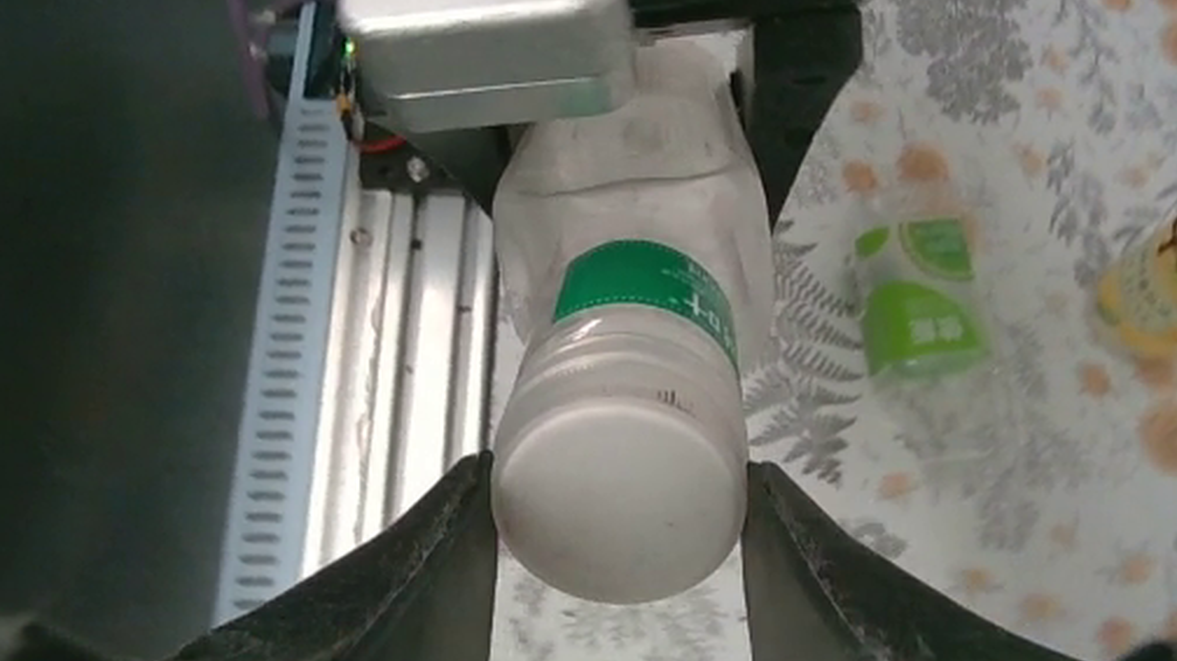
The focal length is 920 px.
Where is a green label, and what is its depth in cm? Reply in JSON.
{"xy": [627, 272], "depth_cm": 17.4}
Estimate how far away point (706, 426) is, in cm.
14.0
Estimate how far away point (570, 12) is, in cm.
13.0
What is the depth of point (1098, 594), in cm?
48.0
